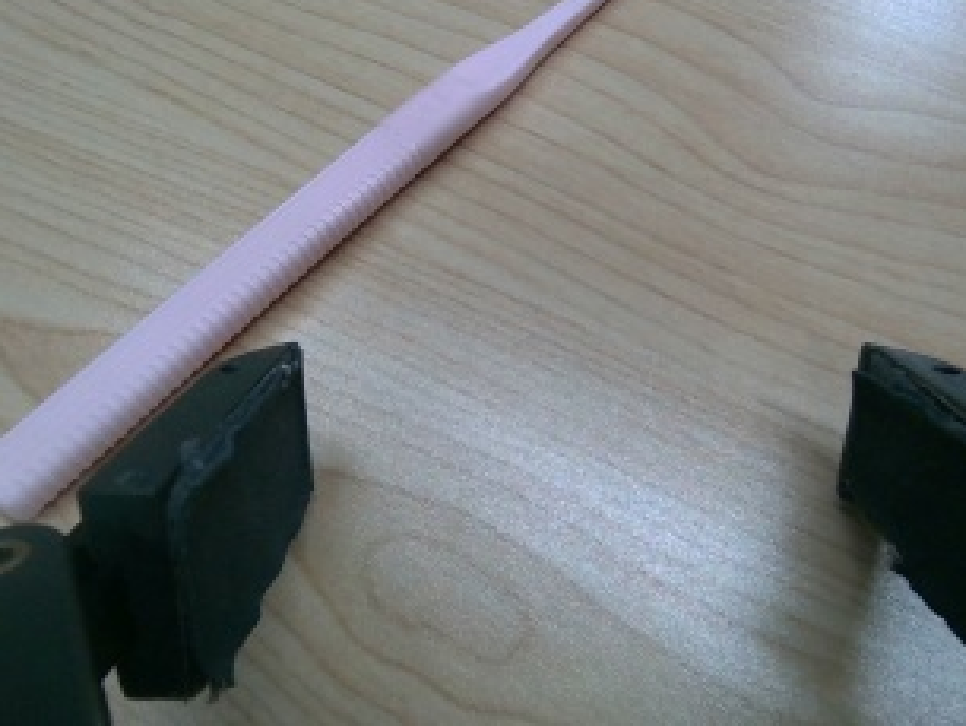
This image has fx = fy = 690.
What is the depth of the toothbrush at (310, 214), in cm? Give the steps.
Physical span ≈ 1.2 cm
Edges: (294, 195), (337, 246)
Apparent span = √((337 - 294)² + (246 - 195)²) = 67 px
Depth = focal length · physical span / apparent span = 690 · 1.2 / 67 = 12.4 cm
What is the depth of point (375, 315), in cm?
11.8
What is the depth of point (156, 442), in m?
0.07
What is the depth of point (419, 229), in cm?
12.6
